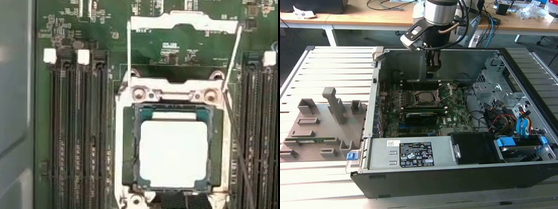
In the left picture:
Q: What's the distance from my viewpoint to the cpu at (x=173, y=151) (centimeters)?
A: 26.6 cm
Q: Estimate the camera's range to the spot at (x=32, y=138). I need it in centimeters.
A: 27.3 cm
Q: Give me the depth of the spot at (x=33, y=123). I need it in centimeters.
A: 27.5 cm
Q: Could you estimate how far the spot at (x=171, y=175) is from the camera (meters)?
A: 0.270 m
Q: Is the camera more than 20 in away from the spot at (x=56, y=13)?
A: No
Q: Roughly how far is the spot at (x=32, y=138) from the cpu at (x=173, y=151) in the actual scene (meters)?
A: 0.094 m
